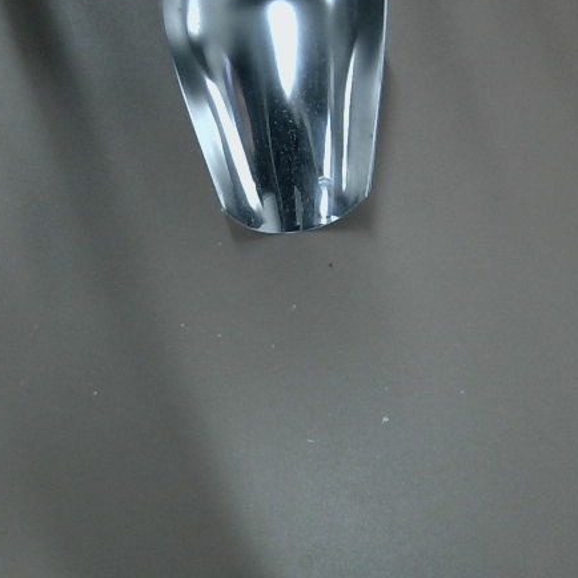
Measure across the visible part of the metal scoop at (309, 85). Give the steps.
Actual size ~ 9.0 cm
Endpoints: (181, 85), (381, 85)
Size in pixels = 381 - 181 = 200 px
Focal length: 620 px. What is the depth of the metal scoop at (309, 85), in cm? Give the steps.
Distance = focal length * actual size / size in pixels = 620 * 9.0 / 200 = 27.9 cm
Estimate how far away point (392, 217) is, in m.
0.302
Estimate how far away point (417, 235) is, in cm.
30.2
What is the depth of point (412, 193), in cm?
30.2
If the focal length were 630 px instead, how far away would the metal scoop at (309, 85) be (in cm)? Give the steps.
Distance = focal length * actual size / size in pixels = 630 * 9.0 / 200 = 28.4 cm
